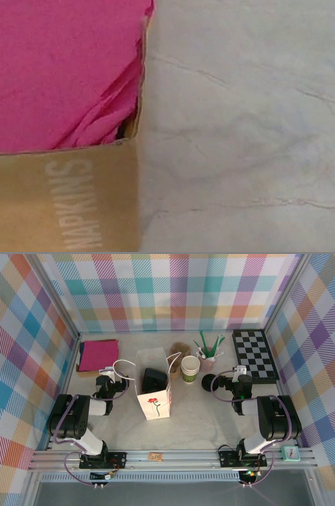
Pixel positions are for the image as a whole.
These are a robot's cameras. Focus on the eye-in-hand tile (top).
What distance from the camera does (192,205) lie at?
17.8cm

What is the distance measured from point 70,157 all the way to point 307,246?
95 millimetres

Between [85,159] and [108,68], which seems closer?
[85,159]

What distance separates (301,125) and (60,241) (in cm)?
11.6

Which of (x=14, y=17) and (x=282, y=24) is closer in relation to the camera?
(x=14, y=17)

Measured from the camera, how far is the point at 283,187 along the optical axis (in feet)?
0.609

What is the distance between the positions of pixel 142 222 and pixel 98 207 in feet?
0.119

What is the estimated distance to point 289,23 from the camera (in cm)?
26.1

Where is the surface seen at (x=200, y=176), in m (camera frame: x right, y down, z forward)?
(0.013, 0.020, 0.187)

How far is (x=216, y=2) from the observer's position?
27.1 centimetres

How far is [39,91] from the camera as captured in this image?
0.149m

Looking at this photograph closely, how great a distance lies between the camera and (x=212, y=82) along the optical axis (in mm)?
225

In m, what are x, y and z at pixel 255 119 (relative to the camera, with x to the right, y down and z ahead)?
(0.039, -0.003, 0.210)

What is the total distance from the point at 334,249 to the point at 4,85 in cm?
12.6

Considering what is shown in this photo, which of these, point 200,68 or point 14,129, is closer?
point 14,129

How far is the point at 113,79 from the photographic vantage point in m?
0.148

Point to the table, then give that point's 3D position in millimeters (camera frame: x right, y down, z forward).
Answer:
(334, 125), at (74, 0, 210)

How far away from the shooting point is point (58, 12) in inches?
7.20
